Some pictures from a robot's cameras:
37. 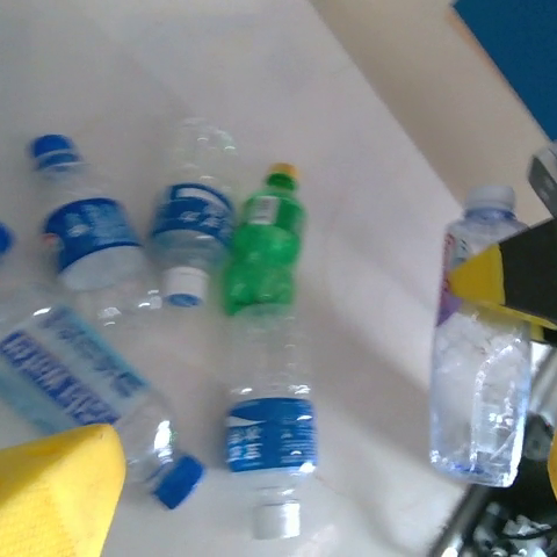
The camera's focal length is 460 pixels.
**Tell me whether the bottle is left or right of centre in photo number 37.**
right

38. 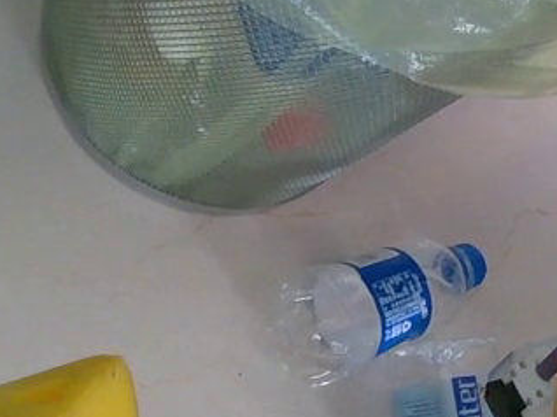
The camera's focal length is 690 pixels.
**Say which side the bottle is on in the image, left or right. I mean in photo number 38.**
right

